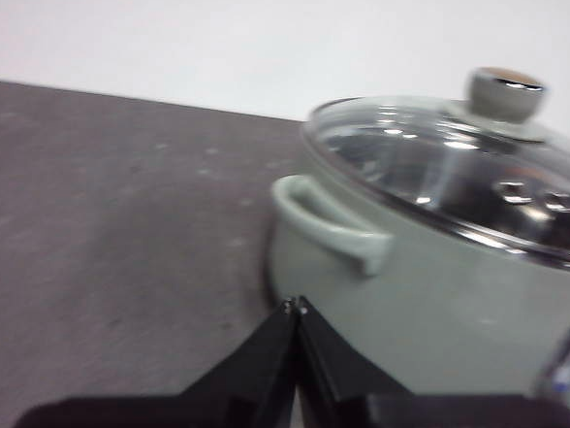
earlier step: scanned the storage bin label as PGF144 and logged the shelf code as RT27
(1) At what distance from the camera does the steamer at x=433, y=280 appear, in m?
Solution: 0.218
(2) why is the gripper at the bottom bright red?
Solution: it isn't red, it's black
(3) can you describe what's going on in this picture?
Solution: a pale grey-green pot with a clear lid sits on the right side of a dark, mottled surface, with a plain white background behind it. black gripper parts poke in along the bottom edge. the rest of the surface on the left looks empty.
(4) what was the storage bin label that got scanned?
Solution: PGF144
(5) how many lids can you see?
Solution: just one
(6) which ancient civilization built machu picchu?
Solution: the inca
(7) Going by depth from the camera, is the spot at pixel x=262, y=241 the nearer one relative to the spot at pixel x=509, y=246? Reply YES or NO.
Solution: NO
